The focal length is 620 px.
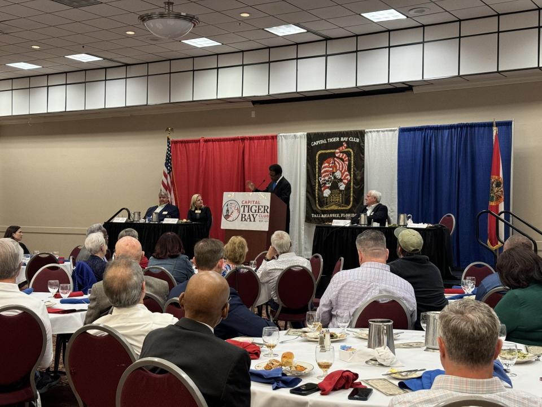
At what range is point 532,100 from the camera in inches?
386

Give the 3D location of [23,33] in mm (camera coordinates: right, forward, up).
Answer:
(-4244, 10641, 2925)

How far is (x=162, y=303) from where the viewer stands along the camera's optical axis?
13.1 ft

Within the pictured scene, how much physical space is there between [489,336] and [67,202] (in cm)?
1480

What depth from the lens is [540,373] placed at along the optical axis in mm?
2627

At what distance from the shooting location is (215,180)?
1289 centimetres

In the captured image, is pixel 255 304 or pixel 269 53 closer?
pixel 255 304

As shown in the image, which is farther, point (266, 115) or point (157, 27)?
point (266, 115)

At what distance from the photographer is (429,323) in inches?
122

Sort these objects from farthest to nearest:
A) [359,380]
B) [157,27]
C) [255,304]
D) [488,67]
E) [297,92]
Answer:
1. [297,92]
2. [488,67]
3. [157,27]
4. [255,304]
5. [359,380]

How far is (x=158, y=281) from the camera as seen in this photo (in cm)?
446

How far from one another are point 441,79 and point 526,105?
138 cm

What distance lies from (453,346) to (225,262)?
437 cm

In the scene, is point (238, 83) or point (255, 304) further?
point (238, 83)

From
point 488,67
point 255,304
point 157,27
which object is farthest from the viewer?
point 488,67

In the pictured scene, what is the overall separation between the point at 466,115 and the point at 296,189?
11.2 feet

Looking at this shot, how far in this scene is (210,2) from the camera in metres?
8.79

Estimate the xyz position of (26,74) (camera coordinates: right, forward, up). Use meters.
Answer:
(-5.77, 14.61, 3.03)

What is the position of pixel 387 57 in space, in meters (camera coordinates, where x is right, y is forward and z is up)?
(1.93, 10.27, 2.41)

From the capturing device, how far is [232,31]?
10.4m

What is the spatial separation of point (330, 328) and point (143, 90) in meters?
10.4

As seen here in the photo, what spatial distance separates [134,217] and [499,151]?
22.5 ft

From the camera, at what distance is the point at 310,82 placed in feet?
36.5
